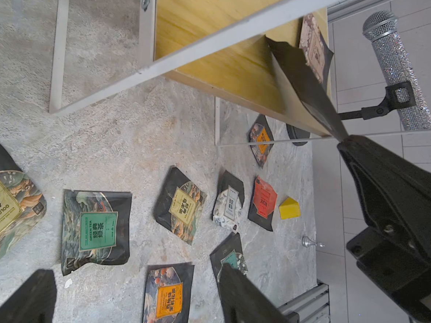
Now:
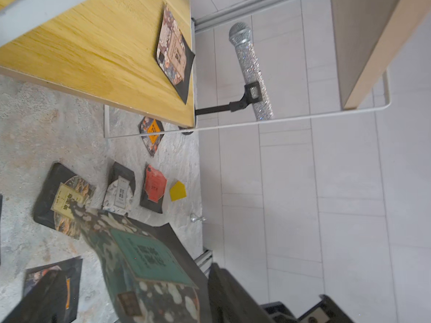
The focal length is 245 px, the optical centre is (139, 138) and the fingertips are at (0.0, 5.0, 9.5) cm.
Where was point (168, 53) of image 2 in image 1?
[309, 53]
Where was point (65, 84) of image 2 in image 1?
[226, 88]
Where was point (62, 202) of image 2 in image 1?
[178, 206]
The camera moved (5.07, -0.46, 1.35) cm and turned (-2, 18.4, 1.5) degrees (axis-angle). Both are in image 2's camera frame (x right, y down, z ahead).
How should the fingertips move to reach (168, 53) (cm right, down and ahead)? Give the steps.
Match in image 1: (309, 53)
Lens distortion: small
Corrected for the turn = (309, 53) rotated by (2, -18.4, -1.5) degrees = (210, 53)
Disparity in x = 210 - 168 = 42 px
Pixels from centre = 210 - 139 = 71 px
Depth = (focal length · move right - pixels from centre · move ahead) / disparity = (245 · 5.07 - 71 · 1.35) / 42 = (1242.15 - 95.85) / 42 = 1146.3 / 42 = 27.3 cm
Right of the camera ≈ 3.2 cm
Down from the camera ≈ -8.9 cm
Offset = (right, down, depth) - fingertips = (3.2, -8.9, 27.3) - (0.0, 5.0, 9.5) = (3.2, -13.9, 17.8) cm
Between the fingers? no
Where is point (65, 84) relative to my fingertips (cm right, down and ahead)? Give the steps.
Match in image 1: (226, 88)
Lens distortion: small
Corrected for the turn = (226, 88) rotated by (2, -18.4, -1.5) degrees = (143, 81)
Disparity in x = 143 - 65 = 78 px
Pixels from centre = 143 - 139 = 4 px
Depth = (focal length · move right - pixels from centre · move ahead) / disparity = (245 · 5.07 - 4 · 1.35) / 78 = (1242.15 - 5.4) / 78 = 1236.75 / 78 = 15.9 cm
Right of the camera ≈ -4.8 cm
Down from the camera ≈ -3.3 cm
Offset = (right, down, depth) - fingertips = (-4.8, -3.3, 15.9) - (0.0, 5.0, 9.5) = (-4.8, -8.3, 6.4) cm
Between the fingers? no
